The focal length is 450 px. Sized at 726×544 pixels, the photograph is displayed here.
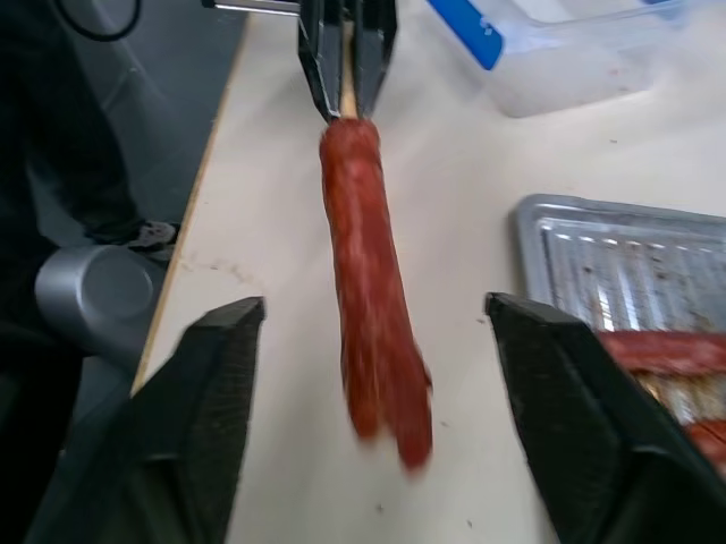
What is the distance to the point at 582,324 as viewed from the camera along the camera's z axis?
2.95 inches

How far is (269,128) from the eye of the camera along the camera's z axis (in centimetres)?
29.3

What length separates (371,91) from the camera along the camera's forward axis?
143mm

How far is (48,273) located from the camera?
339mm

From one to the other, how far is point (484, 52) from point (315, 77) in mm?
165

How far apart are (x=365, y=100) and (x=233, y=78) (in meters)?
0.224

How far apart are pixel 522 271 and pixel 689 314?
79 millimetres

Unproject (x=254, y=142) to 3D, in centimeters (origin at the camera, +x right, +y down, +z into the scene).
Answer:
(-6.6, -8.2, 28.6)

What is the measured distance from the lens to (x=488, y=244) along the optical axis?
23.8cm

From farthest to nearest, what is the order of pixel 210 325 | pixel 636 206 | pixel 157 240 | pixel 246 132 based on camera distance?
pixel 157 240
pixel 246 132
pixel 636 206
pixel 210 325

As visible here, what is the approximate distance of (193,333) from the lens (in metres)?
0.077

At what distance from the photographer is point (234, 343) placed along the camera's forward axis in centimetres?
7.9

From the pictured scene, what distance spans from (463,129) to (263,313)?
0.749ft

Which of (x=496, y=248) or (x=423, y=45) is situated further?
(x=423, y=45)

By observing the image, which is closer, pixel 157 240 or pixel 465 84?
pixel 465 84

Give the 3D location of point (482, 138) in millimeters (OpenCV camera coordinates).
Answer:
(80, -84, 286)

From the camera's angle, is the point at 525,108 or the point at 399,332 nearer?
the point at 399,332

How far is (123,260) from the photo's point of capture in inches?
14.65

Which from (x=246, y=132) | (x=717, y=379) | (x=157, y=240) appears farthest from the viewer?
(x=157, y=240)

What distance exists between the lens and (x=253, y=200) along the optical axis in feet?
0.849

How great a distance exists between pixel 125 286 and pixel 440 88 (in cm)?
29.0

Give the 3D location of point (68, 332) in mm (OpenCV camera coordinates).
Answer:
(-219, 47, 337)

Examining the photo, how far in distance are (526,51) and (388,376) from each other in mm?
249
